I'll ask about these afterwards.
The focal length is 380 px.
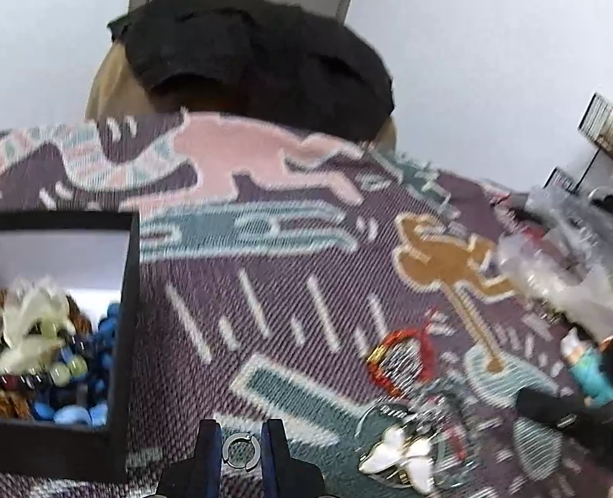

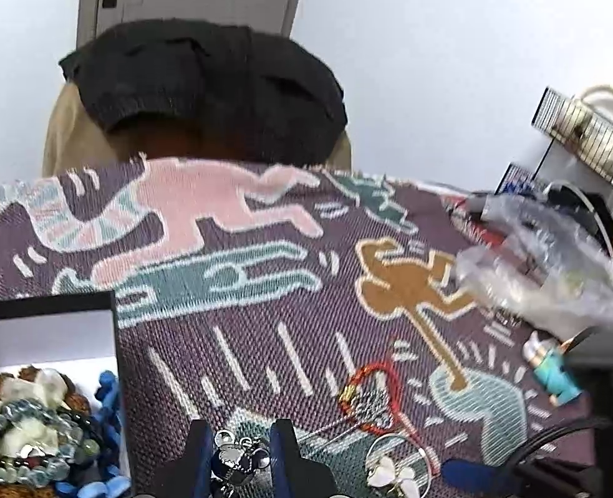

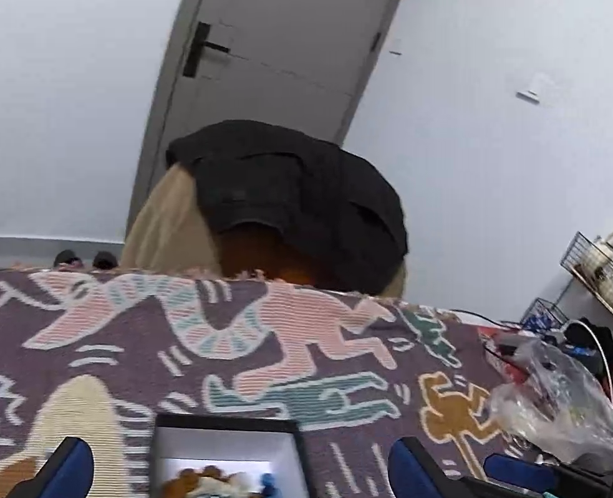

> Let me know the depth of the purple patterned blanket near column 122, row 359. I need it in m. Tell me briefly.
Depth: 0.305m.
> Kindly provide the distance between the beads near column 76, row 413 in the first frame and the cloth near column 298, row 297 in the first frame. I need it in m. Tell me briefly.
~0.160m
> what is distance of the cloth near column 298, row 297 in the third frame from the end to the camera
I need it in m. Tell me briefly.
Depth: 0.248m.
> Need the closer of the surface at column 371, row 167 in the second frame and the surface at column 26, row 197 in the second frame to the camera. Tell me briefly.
The surface at column 26, row 197 in the second frame.
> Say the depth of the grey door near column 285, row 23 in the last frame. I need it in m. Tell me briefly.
1.422m, roughly.
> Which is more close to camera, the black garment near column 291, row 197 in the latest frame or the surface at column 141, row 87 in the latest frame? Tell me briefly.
That would be the black garment near column 291, row 197 in the latest frame.
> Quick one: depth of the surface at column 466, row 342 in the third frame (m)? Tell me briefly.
Roughly 0.602m from the viewpoint.
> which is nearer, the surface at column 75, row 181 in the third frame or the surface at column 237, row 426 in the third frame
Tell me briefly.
The surface at column 237, row 426 in the third frame, it seems.
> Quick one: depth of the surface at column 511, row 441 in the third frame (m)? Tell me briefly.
The surface at column 511, row 441 in the third frame sits about 0.432m away.
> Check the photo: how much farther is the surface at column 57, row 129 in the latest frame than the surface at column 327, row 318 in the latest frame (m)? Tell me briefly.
Looks like 0.762m.
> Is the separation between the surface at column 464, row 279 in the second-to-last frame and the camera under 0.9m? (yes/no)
yes
